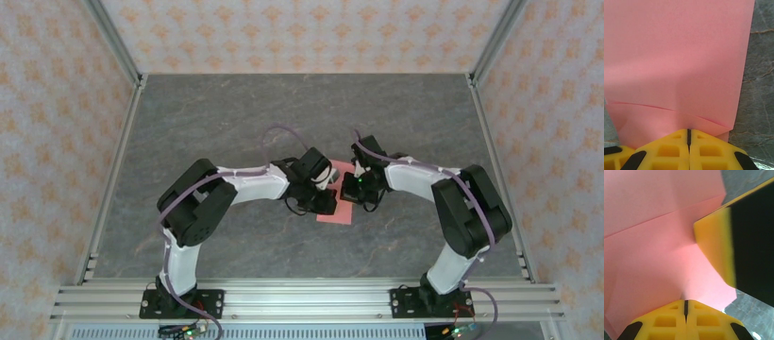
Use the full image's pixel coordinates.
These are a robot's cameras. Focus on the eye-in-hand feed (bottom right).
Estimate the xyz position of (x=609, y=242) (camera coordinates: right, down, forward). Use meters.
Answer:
(-0.037, -0.006, 0.063)

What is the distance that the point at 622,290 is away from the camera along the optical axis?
70 mm

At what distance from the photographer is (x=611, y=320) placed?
0.070m

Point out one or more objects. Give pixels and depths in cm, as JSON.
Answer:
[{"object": "yellow-faced black block", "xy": [714, 251], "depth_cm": 6.6}]

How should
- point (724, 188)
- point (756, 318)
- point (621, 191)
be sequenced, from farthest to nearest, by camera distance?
point (756, 318), point (724, 188), point (621, 191)

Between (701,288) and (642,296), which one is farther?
(701,288)

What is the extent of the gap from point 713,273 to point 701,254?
0.020m

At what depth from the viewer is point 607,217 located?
0.060 m

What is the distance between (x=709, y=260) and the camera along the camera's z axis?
0.249 feet

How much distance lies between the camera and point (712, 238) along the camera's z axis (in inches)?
2.49

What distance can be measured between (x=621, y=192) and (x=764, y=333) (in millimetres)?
217

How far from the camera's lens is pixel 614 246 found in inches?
2.53

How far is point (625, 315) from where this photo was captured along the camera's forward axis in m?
0.074

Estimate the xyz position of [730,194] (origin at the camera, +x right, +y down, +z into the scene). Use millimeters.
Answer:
(29, -42, 99)

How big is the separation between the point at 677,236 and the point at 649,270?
25mm

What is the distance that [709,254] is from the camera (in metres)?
0.072

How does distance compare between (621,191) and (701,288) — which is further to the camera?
(701,288)
